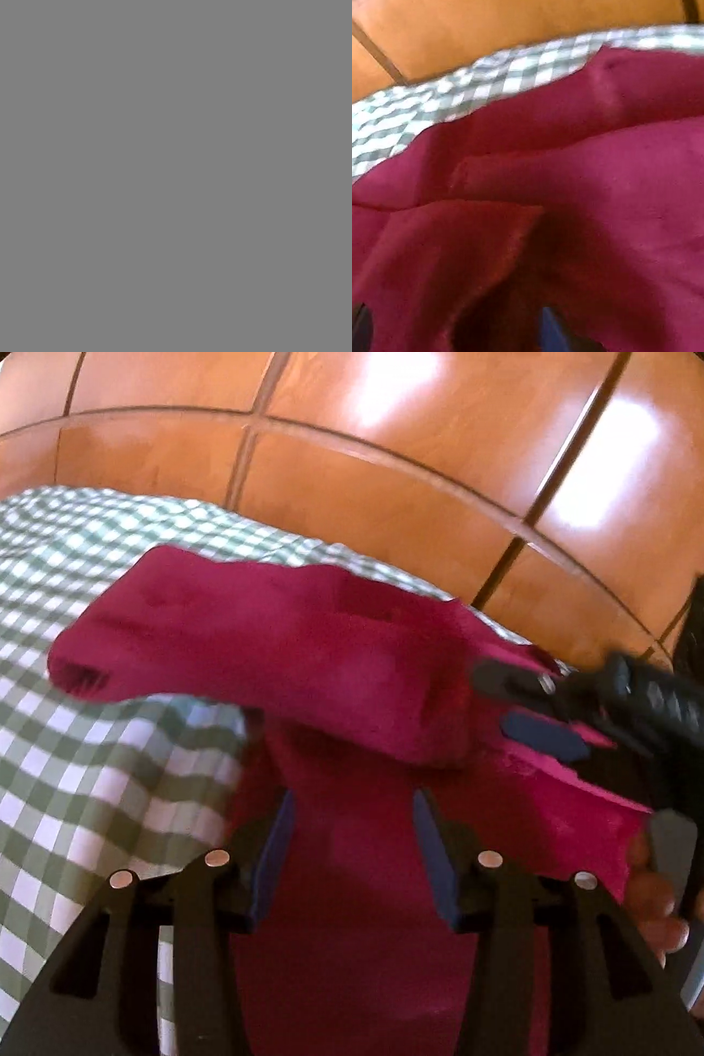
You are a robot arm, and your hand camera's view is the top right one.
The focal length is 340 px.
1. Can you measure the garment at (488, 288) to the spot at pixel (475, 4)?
310 mm.
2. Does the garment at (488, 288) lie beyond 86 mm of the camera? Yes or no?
Yes.
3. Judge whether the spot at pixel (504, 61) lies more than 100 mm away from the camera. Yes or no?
Yes.
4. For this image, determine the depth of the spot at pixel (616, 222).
146 mm.
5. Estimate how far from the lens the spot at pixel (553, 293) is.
143 mm.
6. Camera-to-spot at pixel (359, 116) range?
392 mm.
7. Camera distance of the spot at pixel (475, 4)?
335 mm.
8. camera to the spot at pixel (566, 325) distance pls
97 mm.
